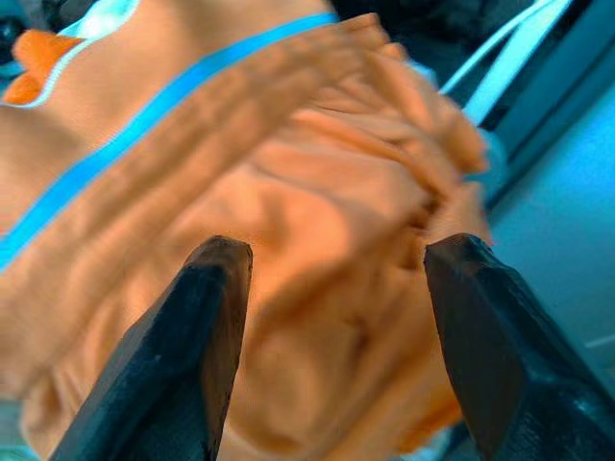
depth at the surface at x=383, y=170: 15.7 centimeters
distance from the surface at x=521, y=201 to the surface at x=571, y=153: 12.0 centimeters
lens-to-surface at x=534, y=89 distance: 53.0 centimeters
the surface at x=460, y=274 depth value: 8.1 centimeters
measured depth of the surface at x=571, y=153: 56.7 centimeters
